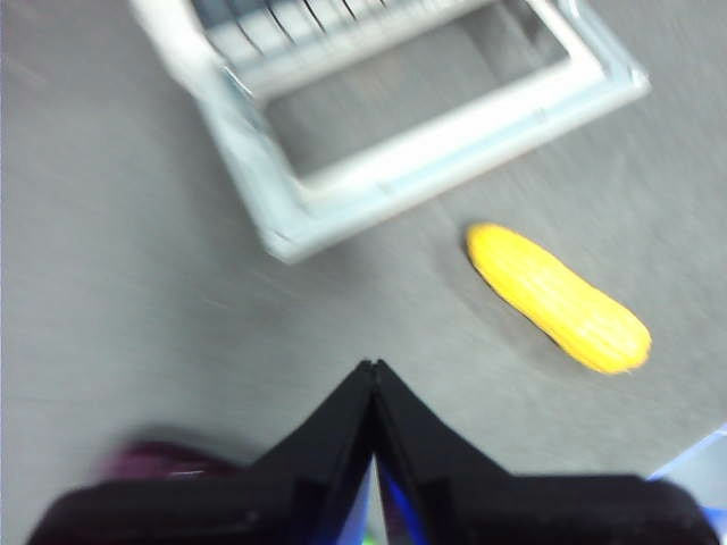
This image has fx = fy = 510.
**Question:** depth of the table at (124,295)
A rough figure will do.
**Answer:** 36 cm

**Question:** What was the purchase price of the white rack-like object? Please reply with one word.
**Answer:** Unknown

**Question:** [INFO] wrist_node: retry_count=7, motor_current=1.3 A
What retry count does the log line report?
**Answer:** The log line reports a retry count of 7.

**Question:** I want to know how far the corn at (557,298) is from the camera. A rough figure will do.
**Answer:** 33 cm

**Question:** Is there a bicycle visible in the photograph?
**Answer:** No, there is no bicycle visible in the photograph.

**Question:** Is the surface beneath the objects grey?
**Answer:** Yes, the surface beneath the objects is grey.

